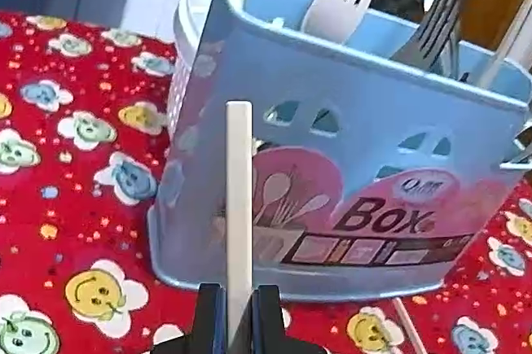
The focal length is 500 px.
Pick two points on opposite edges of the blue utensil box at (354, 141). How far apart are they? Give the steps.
Real span ≈ 15.6 cm
Opposite edges: (308, 299), (391, 16)
Apparent span = √((391 − 308)² + (299 − 16)²) = 295 px
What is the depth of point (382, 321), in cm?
27.1
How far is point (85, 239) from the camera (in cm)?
25.0
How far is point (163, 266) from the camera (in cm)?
24.8
